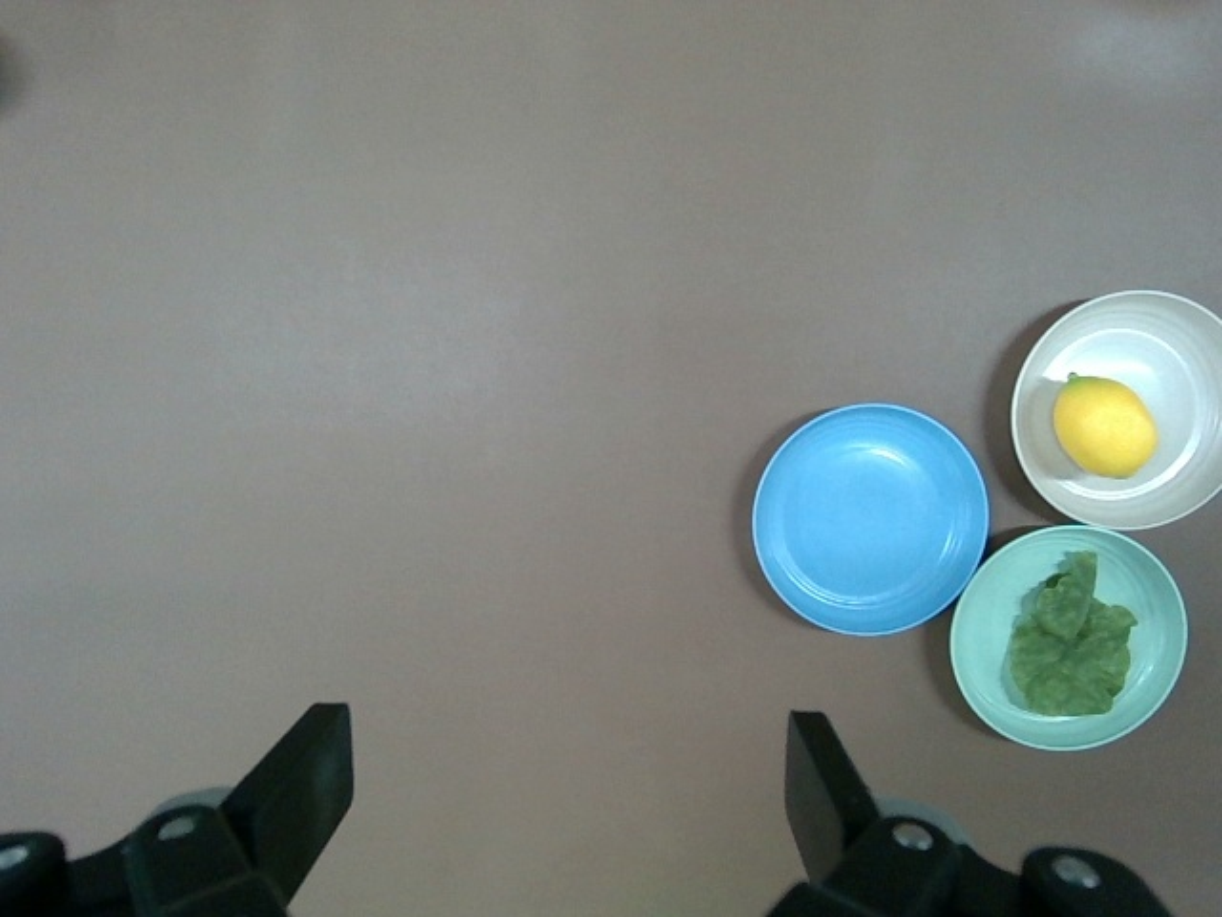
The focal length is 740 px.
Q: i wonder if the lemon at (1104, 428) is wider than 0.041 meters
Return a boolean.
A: True
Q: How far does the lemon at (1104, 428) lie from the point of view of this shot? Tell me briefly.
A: The lemon at (1104, 428) is at a depth of 57.3 centimeters.
